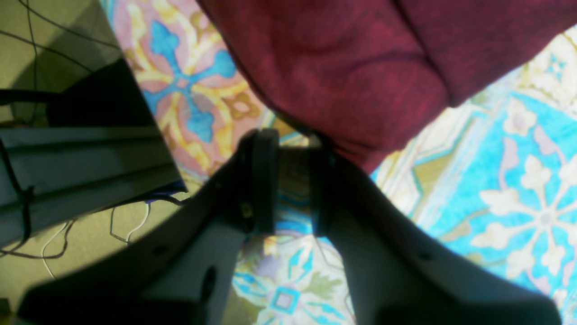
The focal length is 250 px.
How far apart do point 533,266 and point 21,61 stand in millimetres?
1491

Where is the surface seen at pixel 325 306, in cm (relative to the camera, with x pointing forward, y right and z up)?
(13.2, 2.0, -7.7)

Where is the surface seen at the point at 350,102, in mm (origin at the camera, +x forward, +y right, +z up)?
(102, 26, 25)

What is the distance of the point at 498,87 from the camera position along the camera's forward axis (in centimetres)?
10.4

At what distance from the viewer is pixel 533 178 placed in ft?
0.35

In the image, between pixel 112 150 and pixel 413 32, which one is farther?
pixel 112 150

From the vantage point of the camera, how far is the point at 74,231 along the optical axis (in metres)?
1.10

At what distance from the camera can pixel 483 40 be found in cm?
9.6

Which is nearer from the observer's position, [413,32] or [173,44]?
[413,32]

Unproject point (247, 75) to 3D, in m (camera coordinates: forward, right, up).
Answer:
(0.117, -0.019, 0.041)

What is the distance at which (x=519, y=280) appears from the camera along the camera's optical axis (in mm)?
115

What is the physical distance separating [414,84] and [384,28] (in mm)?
25

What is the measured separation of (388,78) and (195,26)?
0.299 ft

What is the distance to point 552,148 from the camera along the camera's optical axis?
0.344 feet

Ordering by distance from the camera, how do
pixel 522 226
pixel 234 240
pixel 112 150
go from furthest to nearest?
pixel 112 150 > pixel 522 226 > pixel 234 240

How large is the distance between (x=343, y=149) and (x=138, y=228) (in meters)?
1.17

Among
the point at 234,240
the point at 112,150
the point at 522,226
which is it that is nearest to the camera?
the point at 234,240

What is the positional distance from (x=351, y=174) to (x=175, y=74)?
9.7 centimetres

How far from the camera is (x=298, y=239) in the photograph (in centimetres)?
12.8

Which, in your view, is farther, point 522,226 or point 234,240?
point 522,226

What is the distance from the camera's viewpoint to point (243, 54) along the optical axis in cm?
11.2

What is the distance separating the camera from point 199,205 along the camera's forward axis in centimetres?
7.4
